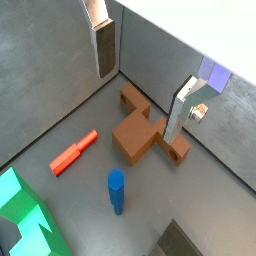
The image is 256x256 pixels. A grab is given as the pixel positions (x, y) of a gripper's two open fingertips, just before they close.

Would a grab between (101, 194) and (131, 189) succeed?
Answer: Yes

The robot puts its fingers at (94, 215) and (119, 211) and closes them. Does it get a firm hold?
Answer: No

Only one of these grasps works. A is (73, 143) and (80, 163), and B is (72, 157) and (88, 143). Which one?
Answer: A

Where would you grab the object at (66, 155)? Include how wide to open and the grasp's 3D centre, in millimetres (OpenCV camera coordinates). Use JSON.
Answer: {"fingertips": [[73, 138], [87, 164]], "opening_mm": 59, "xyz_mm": [-91, 33, 320]}

